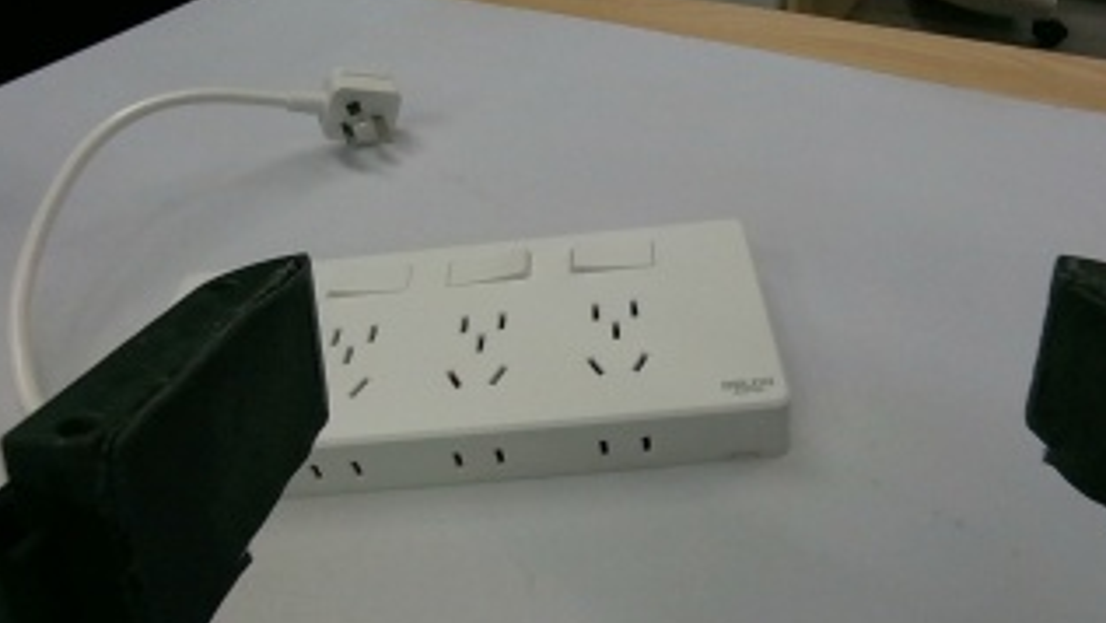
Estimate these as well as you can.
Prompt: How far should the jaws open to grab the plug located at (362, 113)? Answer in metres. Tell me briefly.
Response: The plug located at (362, 113) is roughly 0.036 m across.

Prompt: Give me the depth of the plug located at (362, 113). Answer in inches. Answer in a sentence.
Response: From the lens, the plug located at (362, 113) is about 14.8 in away.

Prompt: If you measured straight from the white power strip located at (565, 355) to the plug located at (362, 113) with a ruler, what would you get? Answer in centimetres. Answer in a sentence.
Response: The plug located at (362, 113) lies at a distance from the white power strip located at (565, 355) of about 20.2 cm.

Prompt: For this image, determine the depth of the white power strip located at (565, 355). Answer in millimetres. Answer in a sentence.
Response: The camera sees the white power strip located at (565, 355) at a depth of 237 mm.

